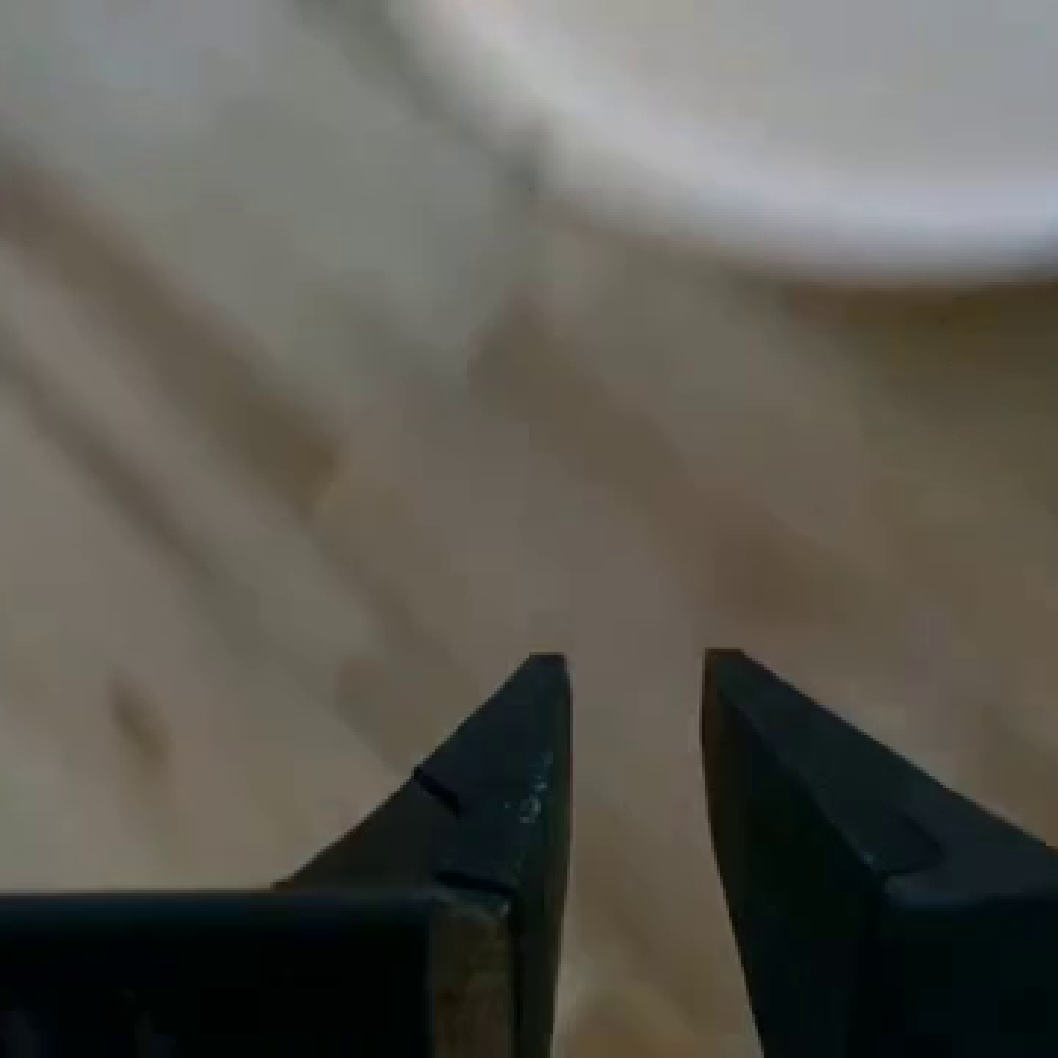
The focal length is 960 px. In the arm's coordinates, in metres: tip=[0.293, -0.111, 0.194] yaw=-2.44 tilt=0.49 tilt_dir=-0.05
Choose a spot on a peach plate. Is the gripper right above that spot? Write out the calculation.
Peach plate: pixel (971, 92)
Spot straight below the gripper: (815, 571)
Error right in the image ~ 0.043 m
Error up in the image ~ 0.142 m
Image right, in the arm's axes = (cos(yaw), sin(yaw)) = (cos(-2.44), sin(-2.44)) = (-0.764, -0.645)
Image up, in the arm's axes = (-sin(yaw), cos(yaw)) = (0.645, -0.764)
Move = error right * image right + error up * image up = 0.043 * (-0.764, -0.645) + 0.142 * (0.645, -0.764) = (0.059, -0.136) m
New position = tip + move = (0.293, -0.111) + (0.059, -0.136) = (0.352, -0.247) m
Distance to move = sqrt(0.059**2 + (-0.136)**2) = 0.148 m
Lined up (within 0.02 m)? 0.148 >= 0.02, so no
